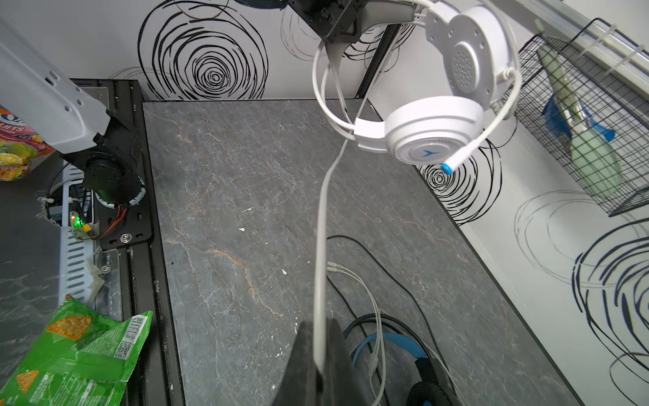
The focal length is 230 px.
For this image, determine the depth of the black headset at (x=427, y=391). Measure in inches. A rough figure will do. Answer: 14 in
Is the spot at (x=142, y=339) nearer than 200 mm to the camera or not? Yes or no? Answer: No
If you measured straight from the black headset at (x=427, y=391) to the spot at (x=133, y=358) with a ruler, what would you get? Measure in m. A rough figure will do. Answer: 0.42 m
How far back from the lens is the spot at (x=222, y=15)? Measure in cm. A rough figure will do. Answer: 53 cm
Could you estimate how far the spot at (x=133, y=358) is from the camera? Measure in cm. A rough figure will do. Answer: 29 cm
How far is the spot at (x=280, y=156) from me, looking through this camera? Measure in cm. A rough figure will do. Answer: 59 cm
